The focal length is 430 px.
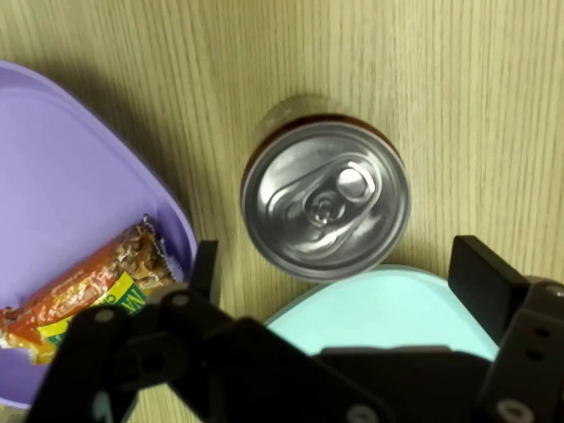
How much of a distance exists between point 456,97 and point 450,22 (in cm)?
3.8

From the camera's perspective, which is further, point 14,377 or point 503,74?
point 14,377

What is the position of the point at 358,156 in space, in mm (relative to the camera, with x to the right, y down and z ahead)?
(24, -17, 136)

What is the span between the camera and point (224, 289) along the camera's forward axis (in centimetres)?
26.7

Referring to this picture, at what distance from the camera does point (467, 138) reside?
0.780 feet

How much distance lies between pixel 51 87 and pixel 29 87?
35mm

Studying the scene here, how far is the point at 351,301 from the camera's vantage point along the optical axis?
265 millimetres

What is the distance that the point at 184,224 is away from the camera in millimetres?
219

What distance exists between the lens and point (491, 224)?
25.4cm

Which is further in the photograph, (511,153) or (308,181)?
(511,153)

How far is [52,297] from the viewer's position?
0.770 feet

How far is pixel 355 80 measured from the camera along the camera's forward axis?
22.7 cm

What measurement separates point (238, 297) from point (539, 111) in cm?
19.7

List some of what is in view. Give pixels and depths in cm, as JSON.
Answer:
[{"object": "lid", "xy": [326, 200], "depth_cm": 14.0}]

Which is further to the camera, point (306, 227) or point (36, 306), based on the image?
point (36, 306)

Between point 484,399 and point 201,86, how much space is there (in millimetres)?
198

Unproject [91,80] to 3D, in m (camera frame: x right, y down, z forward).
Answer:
(-0.103, -0.071, 0.224)

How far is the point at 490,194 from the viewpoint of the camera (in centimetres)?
24.8
